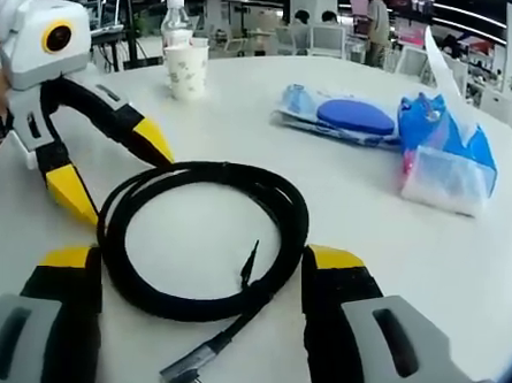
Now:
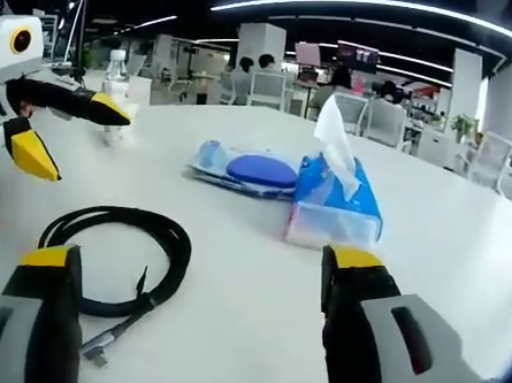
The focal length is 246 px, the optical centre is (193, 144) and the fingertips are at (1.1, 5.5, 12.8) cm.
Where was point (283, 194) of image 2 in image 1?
[384, 142]
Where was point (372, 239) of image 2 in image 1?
[484, 194]
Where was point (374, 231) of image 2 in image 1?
[486, 185]
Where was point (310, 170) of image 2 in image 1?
[412, 113]
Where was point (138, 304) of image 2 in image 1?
[247, 298]
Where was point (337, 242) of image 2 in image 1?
[451, 196]
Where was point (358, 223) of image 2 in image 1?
[473, 173]
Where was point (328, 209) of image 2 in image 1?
[447, 156]
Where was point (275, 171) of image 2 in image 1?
[370, 117]
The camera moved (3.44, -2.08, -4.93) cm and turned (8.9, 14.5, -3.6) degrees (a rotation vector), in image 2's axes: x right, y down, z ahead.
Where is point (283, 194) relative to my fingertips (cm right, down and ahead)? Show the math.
Same point in image 1: (384, 142)
Lens distortion: too large to triangulate
Depth: about 31.4 cm
Right of the camera: about 12.2 cm
Down from the camera: about 6.8 cm
From the fingertips = (right, down, depth) - fingertips = (12.2, 6.8, 31.4) - (1.1, 5.5, 12.8) = (11.1, 1.3, 18.6) cm
Would the fingertips close on that exact spot? no
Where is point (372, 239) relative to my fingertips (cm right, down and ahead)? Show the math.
Same point in image 1: (484, 194)
Lens distortion: too large to triangulate
Depth: about 18.4 cm
Right of the camera: about 17.8 cm
Down from the camera: about 9.5 cm
From the fingertips = (right, down, depth) - fingertips = (17.8, 9.5, 18.4) - (1.1, 5.5, 12.8) = (16.7, 4.0, 5.6) cm
Would the fingertips close on that exact spot? no
